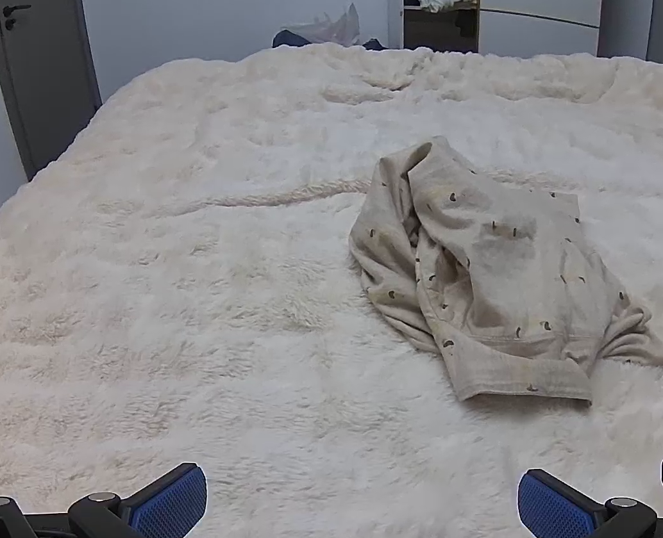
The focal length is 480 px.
As far as I can tell, pixel (336, 264) is 49.7 centimetres from the camera.
Comparing how far pixel (649, 211) and pixel (582, 116) are from the camera, the farther is pixel (582, 116).
distance from pixel (649, 211) to pixel (582, 116) is roughly 48.1 centimetres
Pixel (522, 80) is at a depth of 115.2 centimetres.
Pixel (404, 20) is at a depth of 190.3 centimetres.
Along the camera's viewing axis, pixel (523, 434) is 31.8 centimetres out.
Relative to the camera, pixel (220, 439) sits at a depth of 32.5 centimetres.
